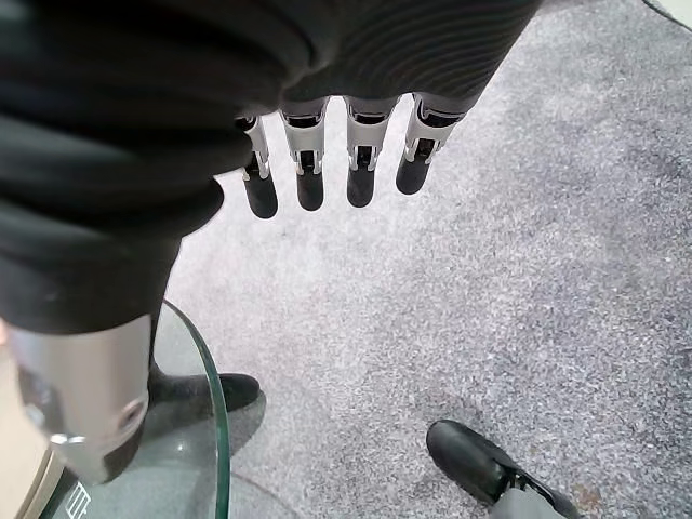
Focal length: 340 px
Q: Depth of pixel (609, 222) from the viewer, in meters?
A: About 0.56 m
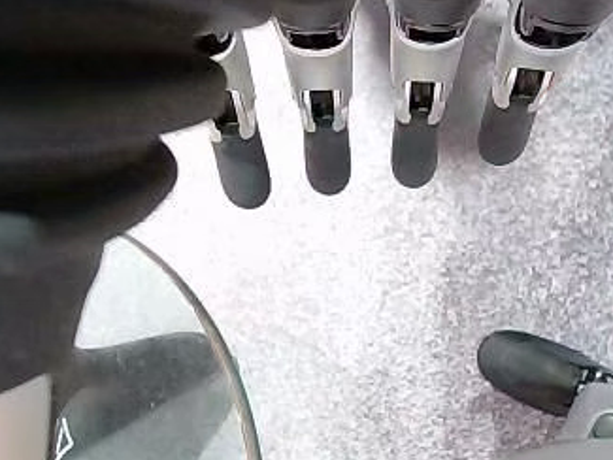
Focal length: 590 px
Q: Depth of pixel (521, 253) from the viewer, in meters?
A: About 0.64 m
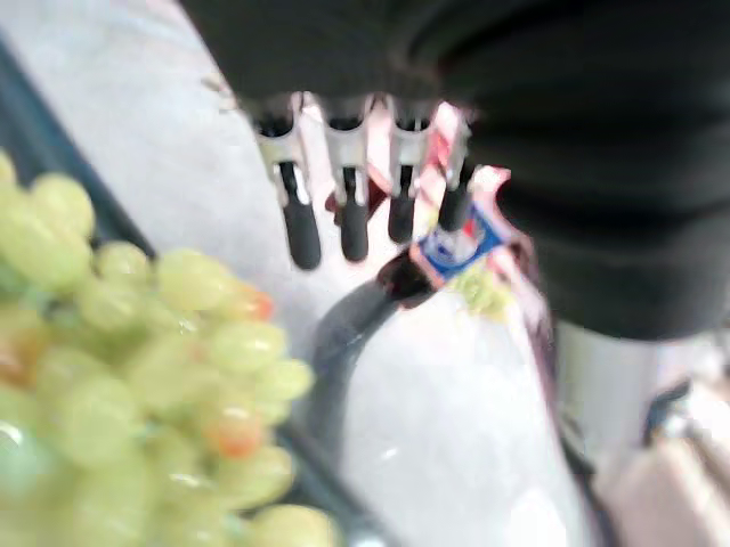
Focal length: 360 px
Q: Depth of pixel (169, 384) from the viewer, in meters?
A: About 0.08 m
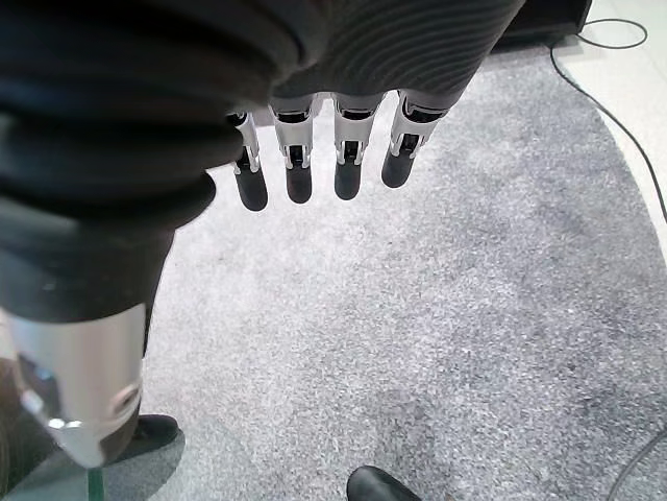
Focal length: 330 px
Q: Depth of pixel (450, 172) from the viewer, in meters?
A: About 0.75 m
